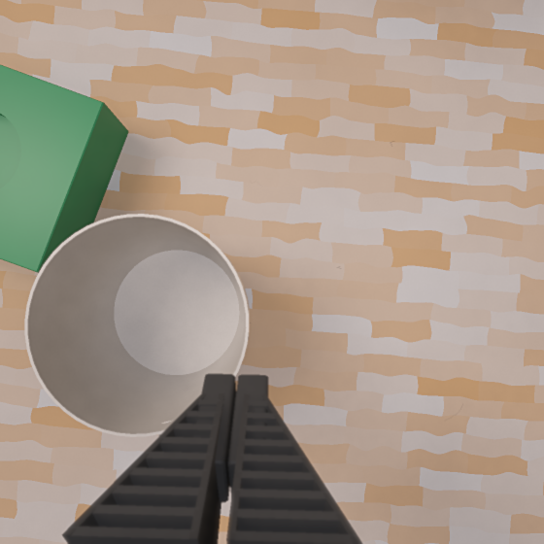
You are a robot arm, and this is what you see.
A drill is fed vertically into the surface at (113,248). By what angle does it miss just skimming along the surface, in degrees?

5 deg.

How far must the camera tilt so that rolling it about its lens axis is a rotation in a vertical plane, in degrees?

87 deg.

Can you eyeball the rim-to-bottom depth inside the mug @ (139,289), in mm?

64 millimetres.

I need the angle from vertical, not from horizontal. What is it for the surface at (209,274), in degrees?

90 deg.

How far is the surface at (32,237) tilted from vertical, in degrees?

90 deg.

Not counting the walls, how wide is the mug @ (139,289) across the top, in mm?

76 millimetres.

